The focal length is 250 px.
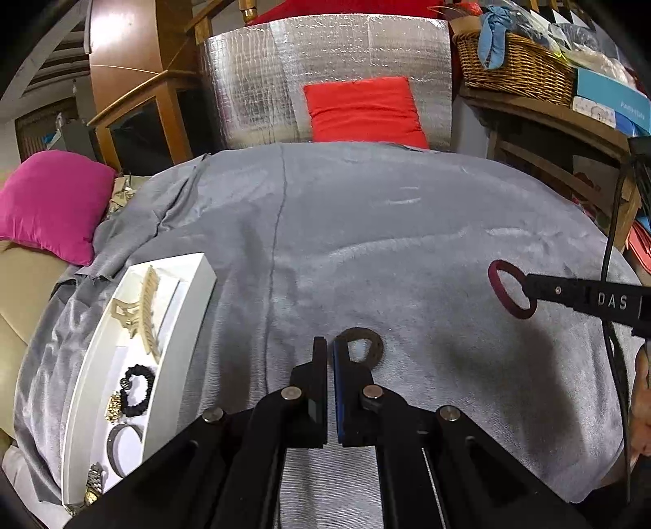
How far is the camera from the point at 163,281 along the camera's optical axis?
27.9 cm

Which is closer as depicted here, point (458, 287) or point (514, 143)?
point (458, 287)

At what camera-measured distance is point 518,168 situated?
0.79 m

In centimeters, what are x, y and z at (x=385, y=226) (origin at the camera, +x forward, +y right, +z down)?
(34.3, 8.7, -7.5)

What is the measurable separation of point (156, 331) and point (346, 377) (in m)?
0.24

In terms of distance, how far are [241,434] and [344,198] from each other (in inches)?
16.77

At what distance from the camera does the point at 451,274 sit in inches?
9.99

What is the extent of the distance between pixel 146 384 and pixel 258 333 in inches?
5.35

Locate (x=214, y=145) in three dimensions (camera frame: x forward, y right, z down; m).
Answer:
(0.884, -0.473, -0.572)

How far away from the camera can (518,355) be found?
0.17 meters

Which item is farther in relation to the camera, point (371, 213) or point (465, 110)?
point (465, 110)

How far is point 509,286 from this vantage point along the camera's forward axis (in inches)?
8.88

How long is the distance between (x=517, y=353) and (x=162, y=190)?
0.73m

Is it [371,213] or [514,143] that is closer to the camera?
[371,213]

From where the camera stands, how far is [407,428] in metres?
0.06

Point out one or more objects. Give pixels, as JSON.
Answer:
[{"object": "dark ring", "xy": [363, 349]}]

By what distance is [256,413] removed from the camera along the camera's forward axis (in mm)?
70

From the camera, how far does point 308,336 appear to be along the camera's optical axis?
0.23m
